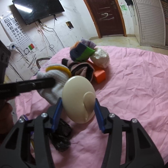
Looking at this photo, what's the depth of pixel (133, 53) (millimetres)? 191 millimetres.
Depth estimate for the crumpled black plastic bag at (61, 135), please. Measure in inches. 3.4 inches.
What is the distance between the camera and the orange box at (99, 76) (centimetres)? 16.1 centimetres.
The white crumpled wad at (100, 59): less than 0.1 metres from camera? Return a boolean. False
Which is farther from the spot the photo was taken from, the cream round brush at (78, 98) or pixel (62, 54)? Pixel (62, 54).
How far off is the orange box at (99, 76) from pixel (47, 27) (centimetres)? 133.8 centimetres.
